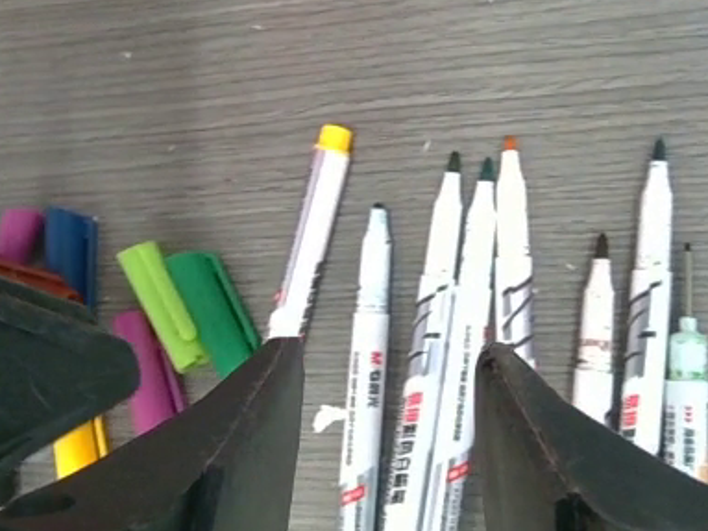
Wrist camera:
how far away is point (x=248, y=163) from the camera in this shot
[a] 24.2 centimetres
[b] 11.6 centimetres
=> a
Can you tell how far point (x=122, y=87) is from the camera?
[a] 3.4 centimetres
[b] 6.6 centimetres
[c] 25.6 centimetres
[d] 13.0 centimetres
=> c
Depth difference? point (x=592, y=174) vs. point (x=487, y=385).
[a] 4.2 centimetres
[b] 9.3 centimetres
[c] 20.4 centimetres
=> b
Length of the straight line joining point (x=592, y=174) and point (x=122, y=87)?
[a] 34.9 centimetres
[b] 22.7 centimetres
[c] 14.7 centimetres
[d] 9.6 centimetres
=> c
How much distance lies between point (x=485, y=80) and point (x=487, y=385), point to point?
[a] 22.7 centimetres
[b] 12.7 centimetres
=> b
